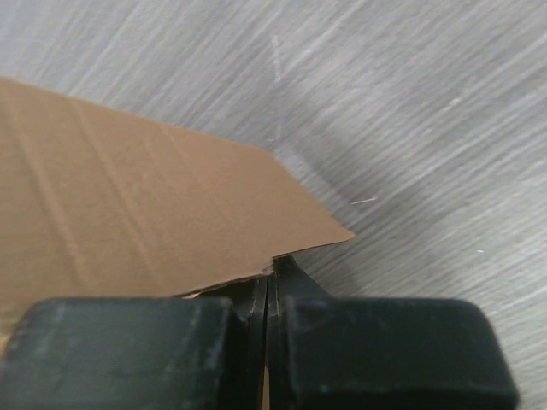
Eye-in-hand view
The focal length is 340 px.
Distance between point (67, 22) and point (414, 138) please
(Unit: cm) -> The real-world distance between point (67, 22) and point (414, 138) is approximately 29.8cm.
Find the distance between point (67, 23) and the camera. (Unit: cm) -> Measured from the camera, point (67, 23) is 28.0cm away.
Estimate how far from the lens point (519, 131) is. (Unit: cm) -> The range from the camera to point (519, 131) is 13.7cm.
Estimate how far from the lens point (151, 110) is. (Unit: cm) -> Point (151, 110) lies at roughly 23.1cm from the camera.
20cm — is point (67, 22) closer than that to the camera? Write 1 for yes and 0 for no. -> 0
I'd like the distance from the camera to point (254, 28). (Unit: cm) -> From the look of it, point (254, 28) is 19.6cm from the camera.
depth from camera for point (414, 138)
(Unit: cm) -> The range from the camera to point (414, 138) is 15.5cm.
